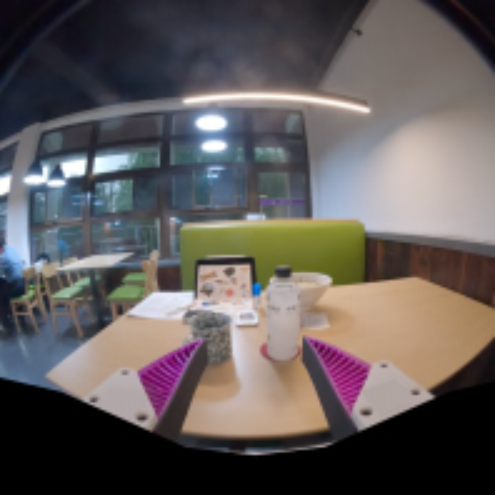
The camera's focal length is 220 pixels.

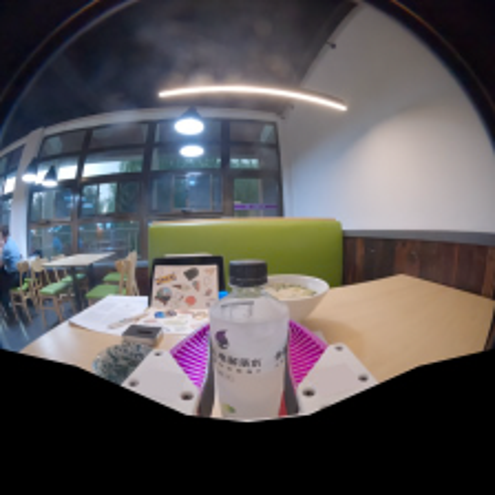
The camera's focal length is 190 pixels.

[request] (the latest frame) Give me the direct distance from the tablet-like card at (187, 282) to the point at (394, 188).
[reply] Best guess: 4.3 feet.
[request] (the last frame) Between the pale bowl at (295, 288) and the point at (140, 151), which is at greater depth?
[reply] The point at (140, 151) is further away.
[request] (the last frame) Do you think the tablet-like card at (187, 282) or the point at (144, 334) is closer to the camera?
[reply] Should be the point at (144, 334).
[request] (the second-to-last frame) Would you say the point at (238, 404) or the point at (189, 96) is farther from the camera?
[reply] Looks like the point at (189, 96).
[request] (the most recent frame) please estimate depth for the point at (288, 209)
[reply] Roughly 9.6 feet.
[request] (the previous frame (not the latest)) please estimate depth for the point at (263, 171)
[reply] Depth: 10.7 feet.
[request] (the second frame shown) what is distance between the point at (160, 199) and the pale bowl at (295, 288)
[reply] Approximately 9.3 feet.
